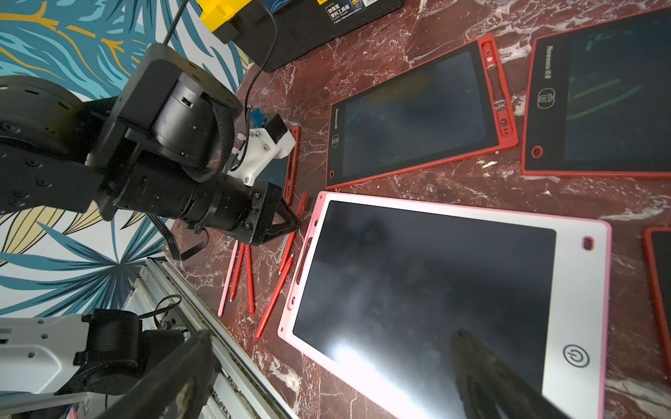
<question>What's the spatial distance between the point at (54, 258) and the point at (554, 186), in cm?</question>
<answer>My estimate is 81.3 centimeters.</answer>
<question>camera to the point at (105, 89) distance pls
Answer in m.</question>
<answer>I'd estimate 0.480 meters.</answer>
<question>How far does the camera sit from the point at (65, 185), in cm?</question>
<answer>Depth: 14.9 centimeters.</answer>
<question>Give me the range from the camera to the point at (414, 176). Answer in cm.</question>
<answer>About 28.2 centimeters.</answer>
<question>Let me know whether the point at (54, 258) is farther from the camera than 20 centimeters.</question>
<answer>Yes.</answer>
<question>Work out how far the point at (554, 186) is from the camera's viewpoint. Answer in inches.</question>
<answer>8.3 inches or so.</answer>
